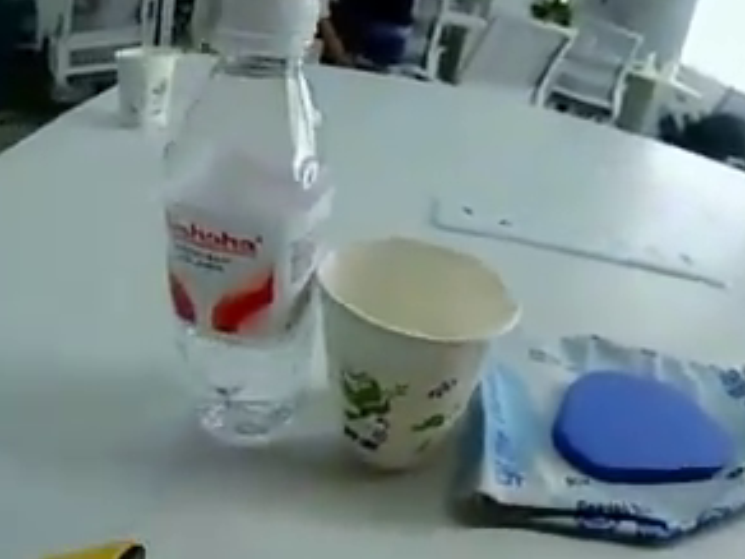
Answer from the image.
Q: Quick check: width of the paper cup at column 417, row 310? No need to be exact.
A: Around 6 cm.
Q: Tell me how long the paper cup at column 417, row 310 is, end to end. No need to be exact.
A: Around 9 cm.
